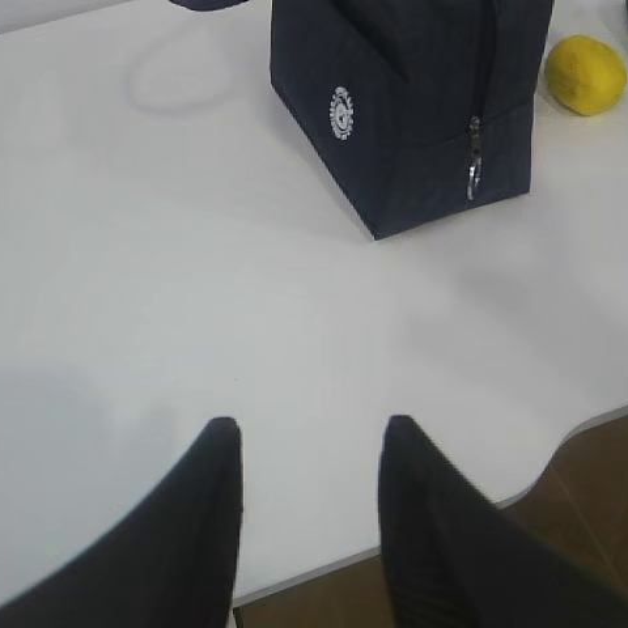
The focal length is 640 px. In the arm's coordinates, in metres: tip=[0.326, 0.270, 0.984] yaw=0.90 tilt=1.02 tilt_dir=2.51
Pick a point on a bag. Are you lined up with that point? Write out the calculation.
Bag: at (402, 118)
Spot straight below the gripper: below the image
Gap right in the image ≈ 0.050 m
Gap up in the image ≈ 0.270 m
Image right, in the arm's axes = (cos(yaw), sin(yaw)) = (cos(0.90), sin(0.90)) = (0.622, 0.783)
Image up, in the arm's axes = (-sin(yaw), cos(yaw)) = (-0.783, 0.622)
Move = gap right × image right + gap up × image up = 0.050 × (0.622, 0.783) + 0.270 × (-0.783, 0.622) = (-0.180, 0.207) m
New position = tip + move = (0.326, 0.270) + (-0.180, 0.207) = (0.146, 0.477) m
Distance to move = √((-0.180)² + 0.207²) = 0.274 m
Lined up (within 0.02 m)? 0.274 ≥ 0.02, so no
